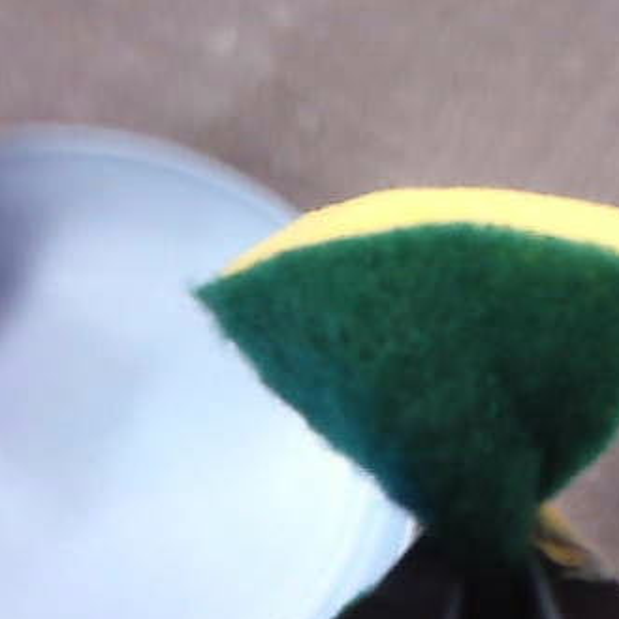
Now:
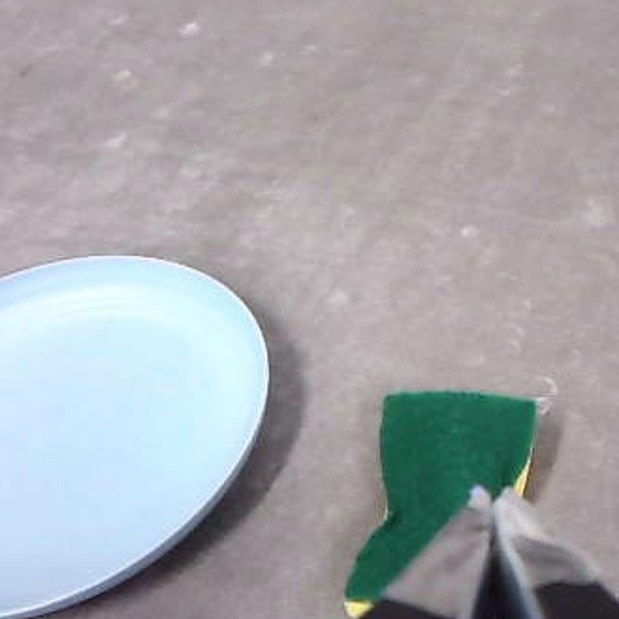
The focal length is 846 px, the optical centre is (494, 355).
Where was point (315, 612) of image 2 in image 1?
out of view
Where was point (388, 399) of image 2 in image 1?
hidden
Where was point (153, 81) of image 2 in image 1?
out of view
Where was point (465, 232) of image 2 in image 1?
hidden
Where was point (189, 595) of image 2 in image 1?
out of view
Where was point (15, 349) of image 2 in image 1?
[91, 322]
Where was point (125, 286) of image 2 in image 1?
hidden
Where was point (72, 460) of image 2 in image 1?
[148, 493]
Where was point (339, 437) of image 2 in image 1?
hidden
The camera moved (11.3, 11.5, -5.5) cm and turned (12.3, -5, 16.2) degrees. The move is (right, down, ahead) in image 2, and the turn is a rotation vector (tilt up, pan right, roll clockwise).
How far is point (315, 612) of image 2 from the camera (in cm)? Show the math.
Match in image 1: out of view, so can't triangulate
Depth ≈ 34.4 cm
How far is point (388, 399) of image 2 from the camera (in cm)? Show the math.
Match in image 1: hidden, so can't triangulate
Depth ≈ 37.0 cm
